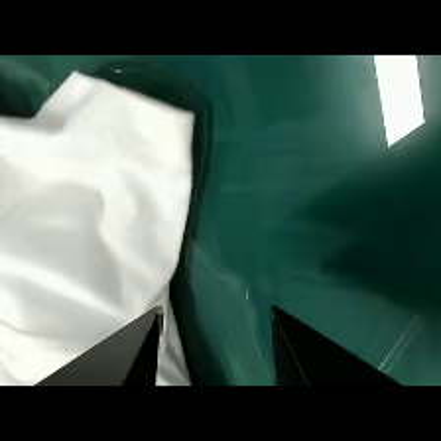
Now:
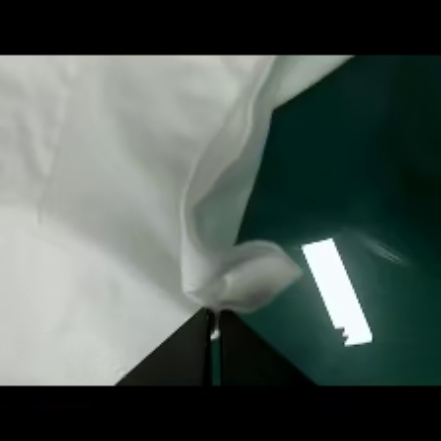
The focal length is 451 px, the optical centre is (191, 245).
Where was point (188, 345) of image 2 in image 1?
on the gripper
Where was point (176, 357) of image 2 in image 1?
on the gripper
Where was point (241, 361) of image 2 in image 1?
on the gripper
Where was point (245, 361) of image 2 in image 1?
on the gripper
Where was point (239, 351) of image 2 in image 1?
on the gripper
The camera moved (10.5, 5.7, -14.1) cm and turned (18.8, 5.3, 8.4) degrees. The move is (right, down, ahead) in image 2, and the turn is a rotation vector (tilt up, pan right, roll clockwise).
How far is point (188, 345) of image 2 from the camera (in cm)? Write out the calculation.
Match in image 1: it moves with the camera, so can't triangulate
Depth ≈ 15.3 cm
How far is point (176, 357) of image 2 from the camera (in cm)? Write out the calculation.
Match in image 1: it moves with the camera, so can't triangulate
Depth ≈ 14.3 cm
